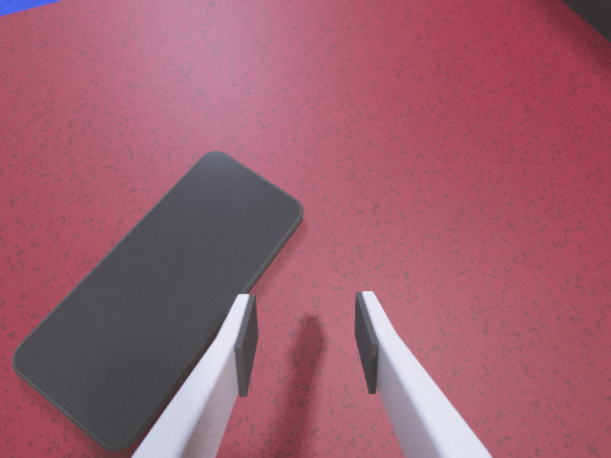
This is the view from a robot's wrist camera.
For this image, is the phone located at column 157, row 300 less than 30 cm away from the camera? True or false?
true
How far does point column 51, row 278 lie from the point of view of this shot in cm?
approximately 17.3 cm
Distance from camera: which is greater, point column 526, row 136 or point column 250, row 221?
point column 526, row 136
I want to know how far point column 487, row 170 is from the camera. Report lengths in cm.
approximately 21.9 cm
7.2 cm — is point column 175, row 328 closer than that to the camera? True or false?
false
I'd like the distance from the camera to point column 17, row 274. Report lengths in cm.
approximately 17.3 cm
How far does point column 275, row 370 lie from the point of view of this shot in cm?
approximately 16.6 cm
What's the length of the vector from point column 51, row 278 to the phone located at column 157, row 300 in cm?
approximately 5.8 cm
